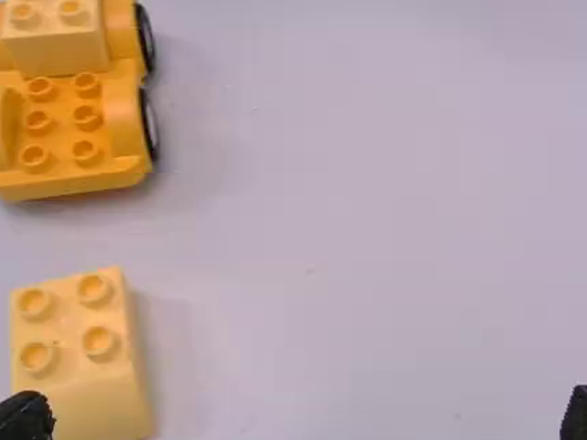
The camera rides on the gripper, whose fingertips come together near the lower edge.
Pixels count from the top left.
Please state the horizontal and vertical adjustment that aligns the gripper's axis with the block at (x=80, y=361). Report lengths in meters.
left by 0.062 meters; down by 0.024 meters
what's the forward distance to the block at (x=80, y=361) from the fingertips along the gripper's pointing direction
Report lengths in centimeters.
4.4 centimeters
